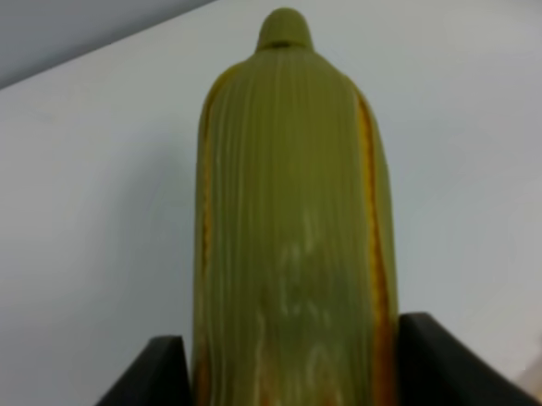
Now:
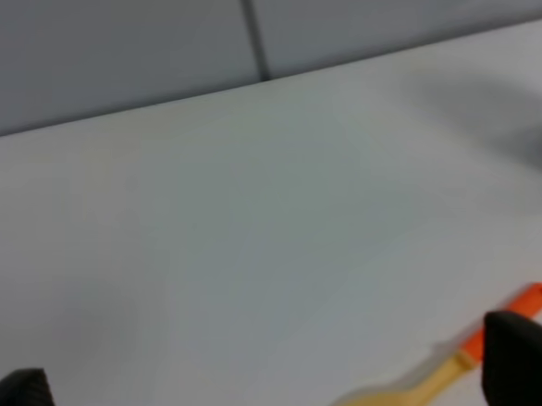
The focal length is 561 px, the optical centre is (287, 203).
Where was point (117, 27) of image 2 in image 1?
out of view
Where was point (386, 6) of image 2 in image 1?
out of view
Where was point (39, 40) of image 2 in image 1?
out of view
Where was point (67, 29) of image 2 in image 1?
out of view
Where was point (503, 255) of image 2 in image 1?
out of view
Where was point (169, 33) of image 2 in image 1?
out of view
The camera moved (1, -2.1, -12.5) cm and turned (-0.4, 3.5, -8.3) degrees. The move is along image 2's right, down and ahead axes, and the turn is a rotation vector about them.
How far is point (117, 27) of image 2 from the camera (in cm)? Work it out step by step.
Same point in image 1: out of view, so can't triangulate
Depth ≈ 45.6 cm
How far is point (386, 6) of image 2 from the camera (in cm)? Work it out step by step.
Same point in image 1: out of view, so can't triangulate
Depth ≈ 50.4 cm
